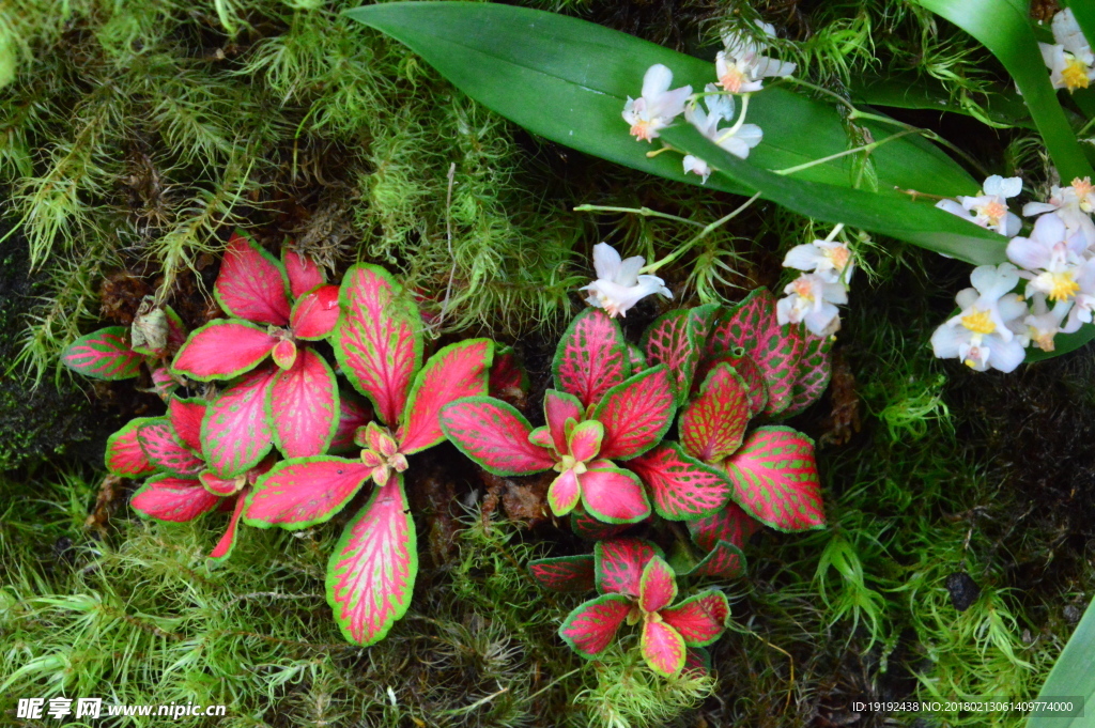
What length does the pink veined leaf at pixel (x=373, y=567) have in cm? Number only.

3.5

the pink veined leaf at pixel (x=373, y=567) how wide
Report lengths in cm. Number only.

1.7

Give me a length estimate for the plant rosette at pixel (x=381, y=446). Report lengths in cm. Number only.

7.1

